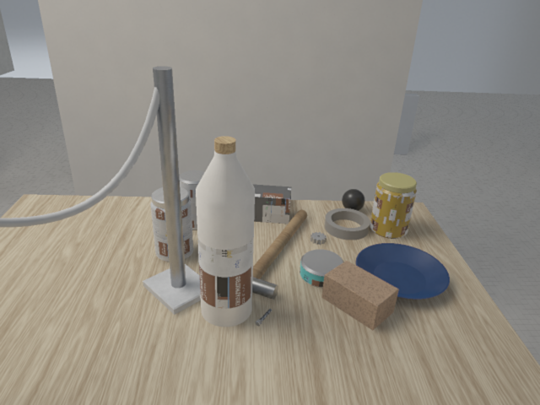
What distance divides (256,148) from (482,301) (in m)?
0.814

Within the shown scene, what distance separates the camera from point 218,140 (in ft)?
1.993

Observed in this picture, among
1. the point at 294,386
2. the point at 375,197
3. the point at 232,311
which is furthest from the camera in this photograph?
the point at 375,197

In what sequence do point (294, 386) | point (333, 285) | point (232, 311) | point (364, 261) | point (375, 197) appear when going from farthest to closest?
point (375, 197)
point (364, 261)
point (333, 285)
point (232, 311)
point (294, 386)

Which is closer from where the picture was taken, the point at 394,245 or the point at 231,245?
the point at 231,245

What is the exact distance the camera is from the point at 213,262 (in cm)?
66.1

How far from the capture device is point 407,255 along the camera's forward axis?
0.901 meters

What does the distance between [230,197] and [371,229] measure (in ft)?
1.604

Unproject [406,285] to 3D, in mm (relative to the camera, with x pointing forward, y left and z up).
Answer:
(828, -260, -158)

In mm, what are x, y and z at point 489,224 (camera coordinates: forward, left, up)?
(2529, -1279, -130)

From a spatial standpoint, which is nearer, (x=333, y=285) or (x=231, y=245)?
(x=231, y=245)

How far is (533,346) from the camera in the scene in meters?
1.707

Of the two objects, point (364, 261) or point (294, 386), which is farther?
point (364, 261)

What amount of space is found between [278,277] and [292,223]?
16.7 centimetres

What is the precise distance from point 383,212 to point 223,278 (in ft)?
1.436

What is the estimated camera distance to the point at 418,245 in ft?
3.153

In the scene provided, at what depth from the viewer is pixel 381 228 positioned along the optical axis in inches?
38.20

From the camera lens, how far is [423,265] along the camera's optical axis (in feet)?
2.878

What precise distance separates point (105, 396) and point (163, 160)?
34.3 centimetres

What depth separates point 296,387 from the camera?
2.040ft

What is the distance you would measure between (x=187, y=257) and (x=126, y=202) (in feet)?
0.949

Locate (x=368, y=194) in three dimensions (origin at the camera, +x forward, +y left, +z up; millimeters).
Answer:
(1484, -336, 27)

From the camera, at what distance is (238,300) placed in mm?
701
